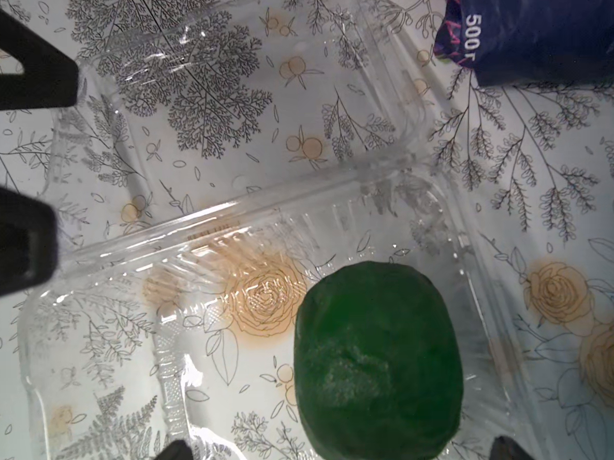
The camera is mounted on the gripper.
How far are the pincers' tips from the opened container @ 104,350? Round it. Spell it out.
Fifteen centimetres
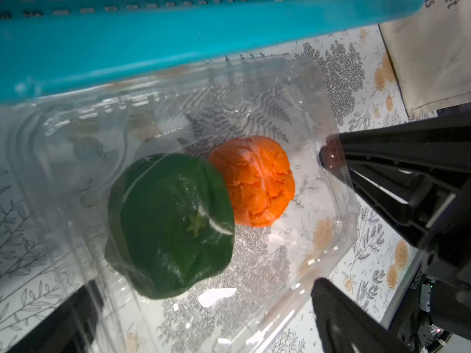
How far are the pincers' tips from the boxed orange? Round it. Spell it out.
Seven centimetres
